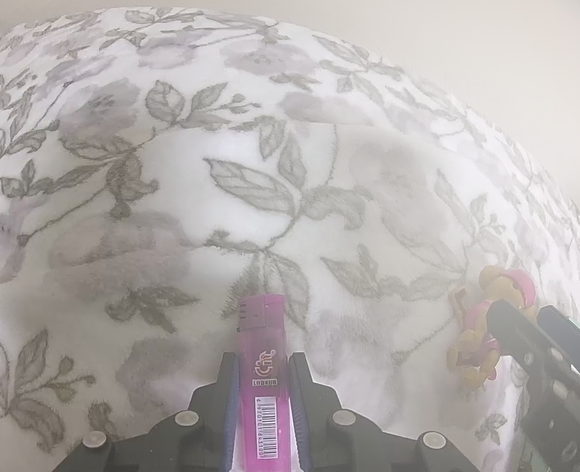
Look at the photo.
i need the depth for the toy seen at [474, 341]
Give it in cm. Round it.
13 cm
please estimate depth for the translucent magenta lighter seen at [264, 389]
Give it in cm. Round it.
10 cm
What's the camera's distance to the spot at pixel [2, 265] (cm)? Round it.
11 cm
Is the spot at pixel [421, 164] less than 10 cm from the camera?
No
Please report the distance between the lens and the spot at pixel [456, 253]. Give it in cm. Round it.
17 cm
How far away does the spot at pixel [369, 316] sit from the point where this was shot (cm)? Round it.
14 cm
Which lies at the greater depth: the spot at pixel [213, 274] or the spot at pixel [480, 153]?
The spot at pixel [480, 153]
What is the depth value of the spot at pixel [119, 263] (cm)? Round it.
12 cm
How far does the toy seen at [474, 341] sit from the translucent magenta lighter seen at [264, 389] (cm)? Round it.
11 cm
